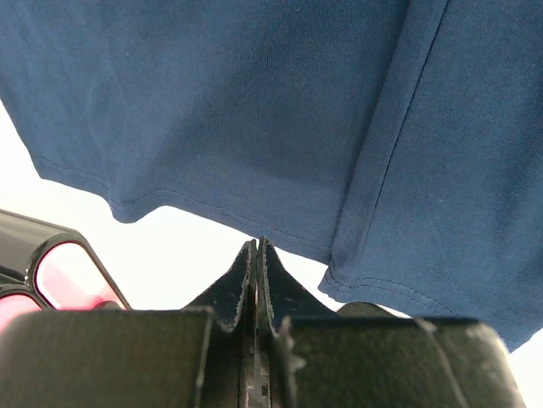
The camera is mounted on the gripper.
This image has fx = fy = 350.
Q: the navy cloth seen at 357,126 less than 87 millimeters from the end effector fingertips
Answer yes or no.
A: yes
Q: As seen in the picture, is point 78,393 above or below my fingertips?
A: below
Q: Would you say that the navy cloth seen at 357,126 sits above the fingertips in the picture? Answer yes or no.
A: yes
